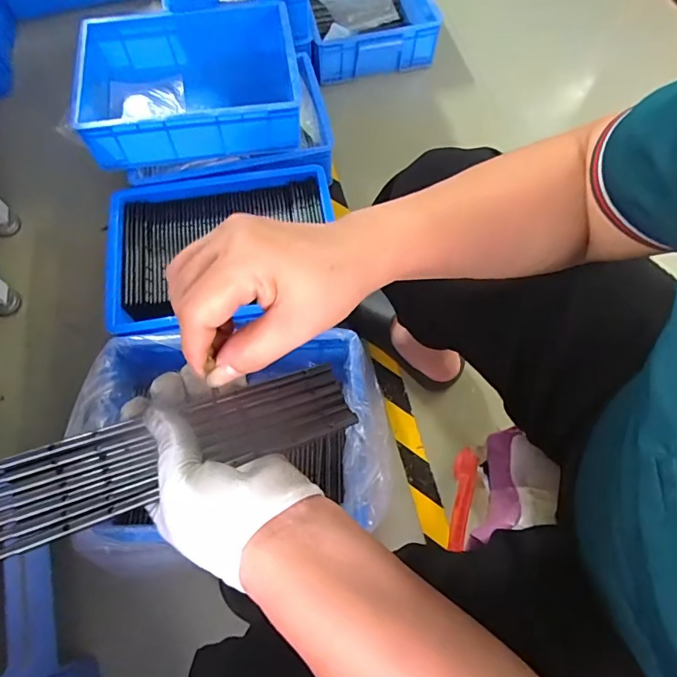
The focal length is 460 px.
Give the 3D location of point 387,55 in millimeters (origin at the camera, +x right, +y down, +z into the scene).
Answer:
(118, -693, 1139)

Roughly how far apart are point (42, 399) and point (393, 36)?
1.100 meters

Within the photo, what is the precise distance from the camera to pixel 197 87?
104.7 centimetres

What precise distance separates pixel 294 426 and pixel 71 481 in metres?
0.138

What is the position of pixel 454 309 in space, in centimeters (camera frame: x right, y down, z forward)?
(12.0, -3.0, 47.7)

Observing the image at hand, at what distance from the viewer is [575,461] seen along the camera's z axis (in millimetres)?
429

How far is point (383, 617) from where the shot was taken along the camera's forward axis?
0.220 meters

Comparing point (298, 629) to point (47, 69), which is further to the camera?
point (47, 69)

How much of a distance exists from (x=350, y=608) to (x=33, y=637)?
552 mm

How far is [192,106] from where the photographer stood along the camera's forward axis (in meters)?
1.016

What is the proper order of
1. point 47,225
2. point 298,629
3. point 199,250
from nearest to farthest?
point 298,629
point 199,250
point 47,225

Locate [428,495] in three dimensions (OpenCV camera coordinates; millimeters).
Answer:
(144, 252, 736)

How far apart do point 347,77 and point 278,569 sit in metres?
1.230

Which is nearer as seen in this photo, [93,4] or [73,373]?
[73,373]

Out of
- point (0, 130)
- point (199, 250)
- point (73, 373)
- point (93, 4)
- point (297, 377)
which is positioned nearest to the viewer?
point (199, 250)

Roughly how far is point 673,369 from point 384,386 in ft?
1.929

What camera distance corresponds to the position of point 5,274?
3.038 feet

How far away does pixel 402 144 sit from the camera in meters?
1.087

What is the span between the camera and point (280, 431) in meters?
0.307

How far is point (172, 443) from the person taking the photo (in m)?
0.260

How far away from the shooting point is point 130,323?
757mm

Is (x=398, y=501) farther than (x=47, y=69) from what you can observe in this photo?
No

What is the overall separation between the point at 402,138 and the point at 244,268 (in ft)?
3.246
